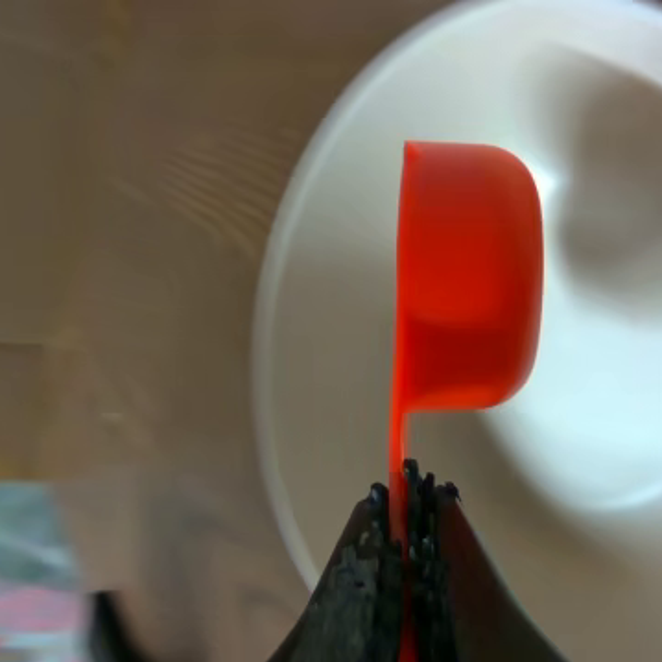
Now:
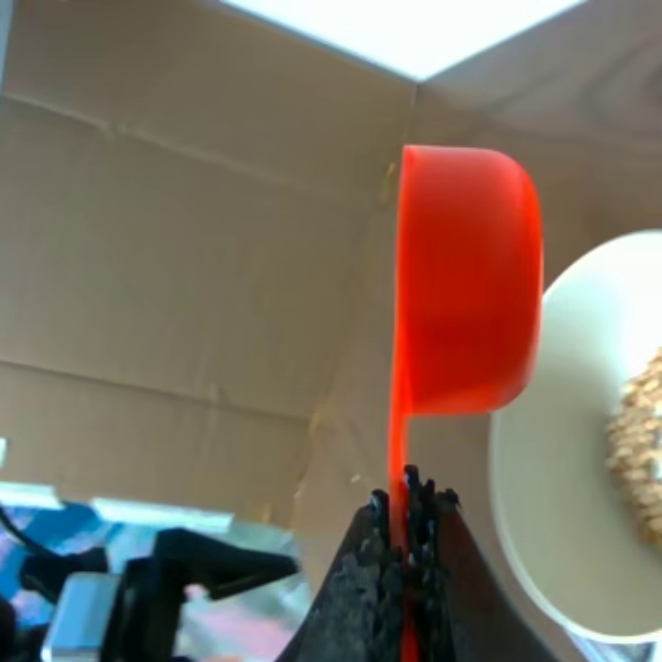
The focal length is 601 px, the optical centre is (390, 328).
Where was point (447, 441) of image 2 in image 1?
[213, 361]
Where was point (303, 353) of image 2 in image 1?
[21, 262]
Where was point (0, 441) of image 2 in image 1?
out of view
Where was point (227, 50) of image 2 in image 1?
out of view
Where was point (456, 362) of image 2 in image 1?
moved
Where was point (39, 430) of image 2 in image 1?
out of view
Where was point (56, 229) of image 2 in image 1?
out of view
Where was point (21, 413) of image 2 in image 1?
out of view
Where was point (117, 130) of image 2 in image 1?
out of view
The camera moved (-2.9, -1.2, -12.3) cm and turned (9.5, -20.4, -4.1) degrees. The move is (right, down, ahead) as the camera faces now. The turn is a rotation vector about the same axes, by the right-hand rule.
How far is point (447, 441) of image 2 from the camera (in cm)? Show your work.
Same point in image 1: (213, 361)
Lens distortion: small
With the camera's turn undone = (213, 361) rotated by (-9.5, 20.4, 4.1) degrees = (425, 455)
Shift in x = 425 - 447 = -22 px
Pixels from centre = 425 - 390 = 35 px
Depth = (focal length * move right - pixels from centre * move ahead) / shift = (601 * (-2.9) - 35 * (-12.3)) / (-22) = (-1742.9 - (-430.5)) / (-22) = -1312.4 / (-22) = 59.7 cm
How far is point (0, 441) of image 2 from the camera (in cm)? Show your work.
Same point in image 1: out of view, so can't triangulate
Depth by eye ≈ 94.8 cm
